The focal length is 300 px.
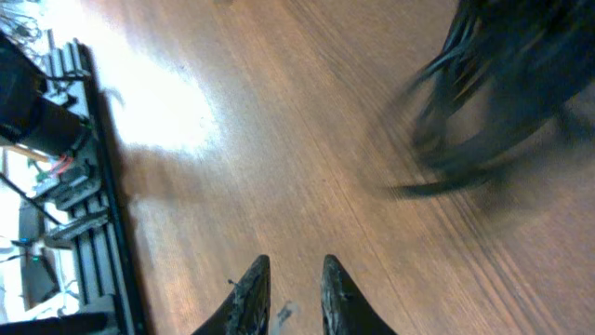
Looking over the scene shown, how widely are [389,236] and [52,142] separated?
0.407 metres

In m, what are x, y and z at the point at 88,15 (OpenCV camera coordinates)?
(-0.374, -0.273, 0.542)

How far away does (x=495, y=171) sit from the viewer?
293 mm

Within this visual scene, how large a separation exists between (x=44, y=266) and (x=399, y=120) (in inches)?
18.56

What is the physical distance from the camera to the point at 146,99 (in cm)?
43.9

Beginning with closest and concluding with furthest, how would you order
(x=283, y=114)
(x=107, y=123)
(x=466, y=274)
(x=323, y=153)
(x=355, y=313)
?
(x=355, y=313) < (x=466, y=274) < (x=323, y=153) < (x=283, y=114) < (x=107, y=123)

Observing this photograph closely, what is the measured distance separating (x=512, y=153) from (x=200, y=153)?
1.138ft

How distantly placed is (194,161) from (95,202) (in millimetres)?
133

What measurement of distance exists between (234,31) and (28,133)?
0.935 feet

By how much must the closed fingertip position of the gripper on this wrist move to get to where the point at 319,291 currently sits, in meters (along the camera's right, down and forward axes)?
(0.024, 0.089, 0.201)

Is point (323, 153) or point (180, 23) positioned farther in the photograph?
point (180, 23)

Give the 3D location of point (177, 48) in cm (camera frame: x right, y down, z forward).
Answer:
(-18.0, -17.8, 45.7)

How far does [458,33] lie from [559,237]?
0.237 m

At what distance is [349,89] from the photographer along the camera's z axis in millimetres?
362

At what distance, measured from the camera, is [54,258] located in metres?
0.380

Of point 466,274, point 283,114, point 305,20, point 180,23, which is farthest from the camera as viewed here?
point 180,23

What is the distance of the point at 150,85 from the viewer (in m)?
0.446

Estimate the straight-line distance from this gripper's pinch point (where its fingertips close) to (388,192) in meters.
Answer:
0.237

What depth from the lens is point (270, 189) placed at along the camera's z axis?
0.345 meters

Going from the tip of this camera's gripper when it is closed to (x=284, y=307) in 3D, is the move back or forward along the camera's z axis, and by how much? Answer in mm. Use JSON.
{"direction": "forward", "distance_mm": 204}

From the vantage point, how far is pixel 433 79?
341 mm

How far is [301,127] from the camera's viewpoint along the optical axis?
36.1 cm

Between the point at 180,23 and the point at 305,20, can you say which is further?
the point at 180,23

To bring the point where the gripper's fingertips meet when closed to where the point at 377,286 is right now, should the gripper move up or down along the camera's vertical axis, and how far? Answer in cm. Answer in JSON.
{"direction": "down", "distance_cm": 7.9}

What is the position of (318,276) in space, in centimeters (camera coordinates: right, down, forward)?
(2.3, 11.0, 30.1)

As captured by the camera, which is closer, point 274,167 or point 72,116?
point 274,167

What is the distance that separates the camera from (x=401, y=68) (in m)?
0.355
